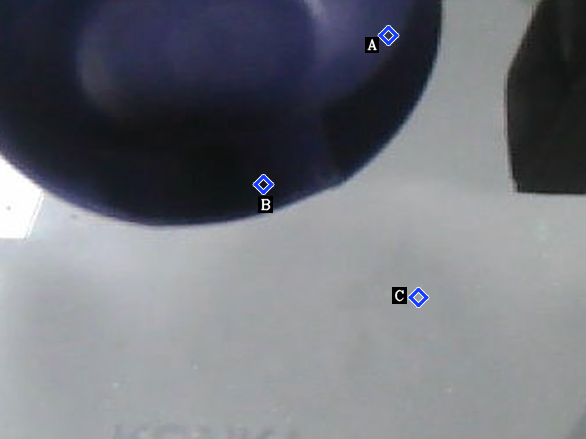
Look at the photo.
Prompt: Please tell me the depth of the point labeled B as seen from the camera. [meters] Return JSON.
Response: {"result_m": 0.106}

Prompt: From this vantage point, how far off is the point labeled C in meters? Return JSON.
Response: {"result_m": 0.157}

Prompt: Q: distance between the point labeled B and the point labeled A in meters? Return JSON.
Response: {"result_m": 0.025}

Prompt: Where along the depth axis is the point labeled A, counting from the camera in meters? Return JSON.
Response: {"result_m": 0.112}

